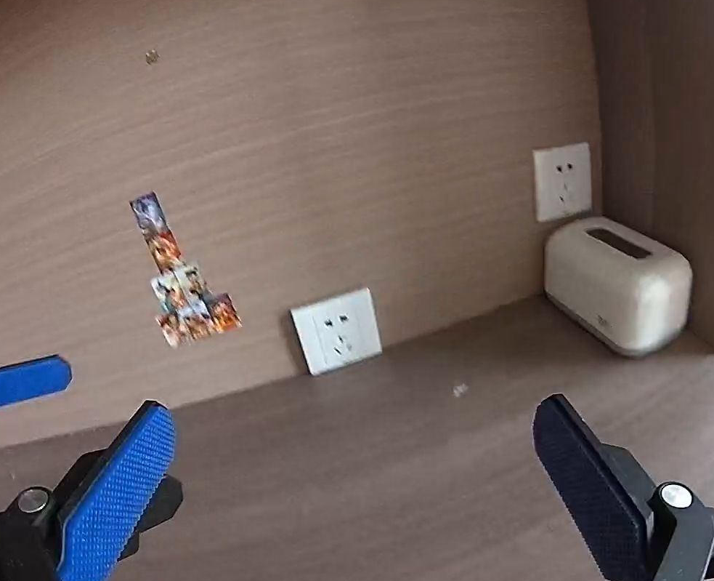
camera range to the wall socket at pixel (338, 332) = 47.7 centimetres
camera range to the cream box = 38.7 centimetres
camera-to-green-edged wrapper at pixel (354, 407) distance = green-edged wrapper not found
